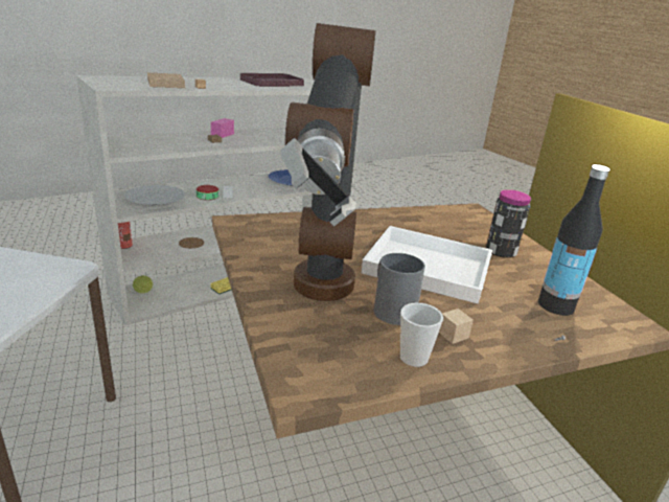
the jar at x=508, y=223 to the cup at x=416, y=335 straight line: 20.4 inches
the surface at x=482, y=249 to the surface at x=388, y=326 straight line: 15.2 inches
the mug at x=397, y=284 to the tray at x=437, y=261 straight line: 11.9 inches
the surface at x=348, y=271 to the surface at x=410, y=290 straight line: 6.6 inches
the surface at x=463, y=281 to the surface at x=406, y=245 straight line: 7.7 inches
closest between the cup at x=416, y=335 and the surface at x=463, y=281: the cup at x=416, y=335
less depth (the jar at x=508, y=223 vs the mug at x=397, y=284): the mug
